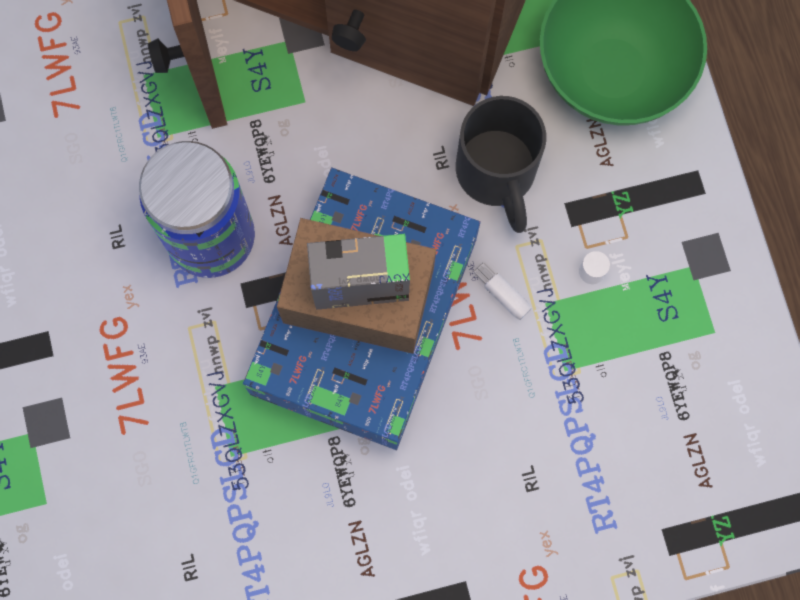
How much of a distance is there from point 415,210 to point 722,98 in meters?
1.200

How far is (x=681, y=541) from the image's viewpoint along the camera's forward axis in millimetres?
1057

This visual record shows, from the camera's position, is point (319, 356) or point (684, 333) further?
point (684, 333)

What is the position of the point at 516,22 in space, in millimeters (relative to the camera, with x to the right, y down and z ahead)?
(102, -244, 1153)

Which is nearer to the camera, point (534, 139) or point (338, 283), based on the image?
point (338, 283)

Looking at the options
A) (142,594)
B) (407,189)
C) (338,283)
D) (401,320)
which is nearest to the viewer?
(338,283)

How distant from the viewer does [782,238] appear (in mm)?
2062

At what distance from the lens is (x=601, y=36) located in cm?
114.9

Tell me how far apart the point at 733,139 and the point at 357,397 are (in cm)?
126.1

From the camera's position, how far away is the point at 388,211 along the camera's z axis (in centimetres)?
105.4

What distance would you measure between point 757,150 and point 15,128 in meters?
1.322

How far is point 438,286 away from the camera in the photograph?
40.97 inches

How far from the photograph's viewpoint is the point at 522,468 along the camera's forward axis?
42.10 inches

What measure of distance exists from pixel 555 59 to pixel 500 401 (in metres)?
0.298

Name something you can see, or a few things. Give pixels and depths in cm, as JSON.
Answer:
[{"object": "box", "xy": [359, 271], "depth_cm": 91.2}, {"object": "jar", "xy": [197, 208], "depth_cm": 96.8}]

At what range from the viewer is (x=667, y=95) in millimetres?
1120

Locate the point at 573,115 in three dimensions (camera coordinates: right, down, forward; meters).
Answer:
(0.150, -0.160, 1.137)

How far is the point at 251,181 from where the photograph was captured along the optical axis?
44.18 inches
